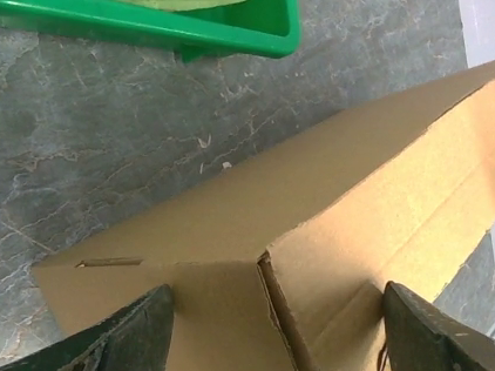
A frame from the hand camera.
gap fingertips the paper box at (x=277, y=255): 4 cm
